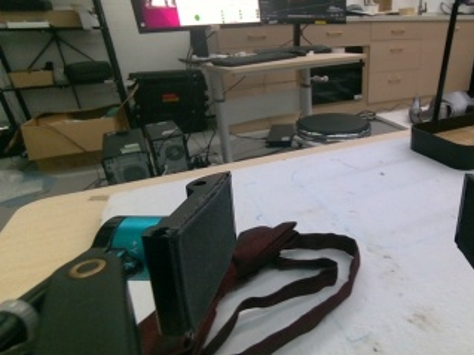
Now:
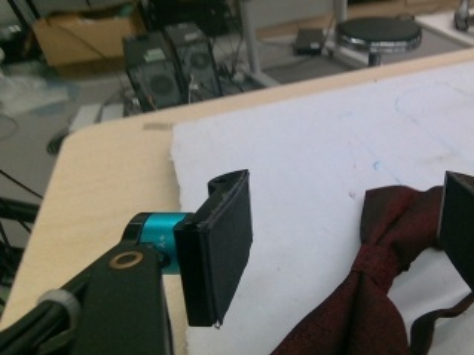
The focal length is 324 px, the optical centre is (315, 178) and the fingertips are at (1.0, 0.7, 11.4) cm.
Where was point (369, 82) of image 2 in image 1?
[278, 160]
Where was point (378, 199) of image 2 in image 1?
[243, 235]
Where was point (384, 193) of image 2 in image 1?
[248, 232]
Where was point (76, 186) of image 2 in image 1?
[17, 243]
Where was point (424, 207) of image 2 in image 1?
[267, 237]
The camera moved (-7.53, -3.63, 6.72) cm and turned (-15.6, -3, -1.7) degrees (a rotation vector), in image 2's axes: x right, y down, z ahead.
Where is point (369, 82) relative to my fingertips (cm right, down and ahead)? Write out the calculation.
In image 1: (278, 160)
Lens distortion: small
With the camera's turn undone = (278, 160) rotated by (15.6, 3, 1.7) degrees = (296, 67)
Shift in x = 296 - 369 = -73 px
Pixels from centre = 296 - 315 = -19 px
Depth = (focal length × move right - pixels from centre × move ahead) / shift = (324 × (-7.53) - (-19) × 6.72) / (-73) = (-2439.72 - (-127.68)) / (-73) = -2312.04 / (-73) = 31.7 cm
Right of the camera = (x - centre x) × depth / focal length = (369 - 315) × 31.7 / 324 = 5.3 cm
Down from the camera = (y - centre y) × depth / focal length = (82 - 178) × 31.7 / 324 = -9.4 cm
Offset = (right, down, depth) - fingertips = (5.3, -9.4, 31.7) - (1.0, 0.7, 11.4) = (4.3, -10.1, 20.3) cm
Is that point where the fingertips would close? no
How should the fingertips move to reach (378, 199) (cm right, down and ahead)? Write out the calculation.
In image 1: (243, 235)
Lens distortion: small
With the camera's turn undone = (243, 235) rotated by (15.6, 3, 1.7) degrees = (261, 144)
Shift in x = 261 - 378 = -117 px
Pixels from centre = 261 - 315 = -54 px
Depth = (focal length × move right - pixels from centre × move ahead) / shift = (324 × (-7.53) - (-54) × 6.72) / (-117) = (-2439.72 - (-362.88)) / (-117) = -2076.84 / (-117) = 17.8 cm
Right of the camera = (x - centre x) × depth / focal length = (378 - 315) × 17.8 / 324 = 3.5 cm
Down from the camera = (y - centre y) × depth / focal length = (199 - 178) × 17.8 / 324 = 1.2 cm
Offset = (right, down, depth) - fingertips = (3.5, 1.2, 17.8) - (1.0, 0.7, 11.4) = (2.5, 0.5, 6.4) cm
Is that point where the fingertips would close? no
